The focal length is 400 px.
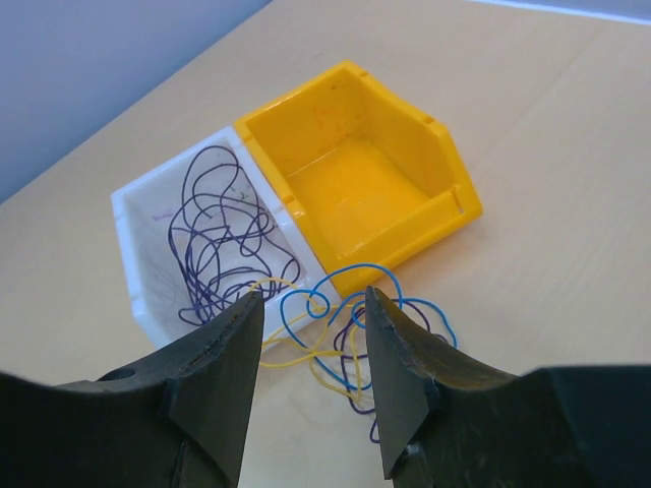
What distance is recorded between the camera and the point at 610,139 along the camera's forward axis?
0.321 m

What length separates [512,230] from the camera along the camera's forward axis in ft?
0.988

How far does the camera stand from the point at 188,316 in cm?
31.3

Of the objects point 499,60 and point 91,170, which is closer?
point 499,60

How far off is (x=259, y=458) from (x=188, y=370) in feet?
0.711

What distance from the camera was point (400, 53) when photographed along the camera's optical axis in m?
0.478

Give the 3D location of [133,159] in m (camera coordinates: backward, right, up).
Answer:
(-0.516, -0.250, 0.113)

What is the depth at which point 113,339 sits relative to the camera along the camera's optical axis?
35.3 centimetres

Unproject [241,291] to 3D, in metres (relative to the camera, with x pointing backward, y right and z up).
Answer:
(-0.331, -0.071, -0.037)

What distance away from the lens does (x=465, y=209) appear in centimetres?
28.2

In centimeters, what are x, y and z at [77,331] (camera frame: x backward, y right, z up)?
(-37.0, -23.2, -8.0)

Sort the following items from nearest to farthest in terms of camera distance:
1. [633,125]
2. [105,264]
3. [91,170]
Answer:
[633,125] < [105,264] < [91,170]

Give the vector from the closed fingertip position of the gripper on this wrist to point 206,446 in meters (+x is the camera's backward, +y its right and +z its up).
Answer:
(0.067, -0.020, -0.022)

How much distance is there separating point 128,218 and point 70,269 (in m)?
0.162

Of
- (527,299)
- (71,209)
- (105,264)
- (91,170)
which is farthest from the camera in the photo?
(91,170)

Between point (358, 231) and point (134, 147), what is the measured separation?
0.362m

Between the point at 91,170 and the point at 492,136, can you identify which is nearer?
the point at 492,136

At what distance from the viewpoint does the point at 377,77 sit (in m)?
0.463

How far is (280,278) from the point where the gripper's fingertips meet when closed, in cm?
17.9

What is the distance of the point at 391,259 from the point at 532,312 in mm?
99

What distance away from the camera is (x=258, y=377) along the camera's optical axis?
0.292m

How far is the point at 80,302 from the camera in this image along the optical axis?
0.392 metres

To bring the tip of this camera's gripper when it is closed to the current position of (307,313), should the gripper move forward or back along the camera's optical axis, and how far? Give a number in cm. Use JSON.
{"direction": "forward", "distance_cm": 12.4}

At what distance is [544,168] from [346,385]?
9.21 inches

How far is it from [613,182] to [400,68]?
0.261 m

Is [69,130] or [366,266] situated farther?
[69,130]

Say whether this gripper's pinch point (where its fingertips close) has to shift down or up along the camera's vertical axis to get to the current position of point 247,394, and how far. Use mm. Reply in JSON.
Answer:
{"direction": "down", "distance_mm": 26}
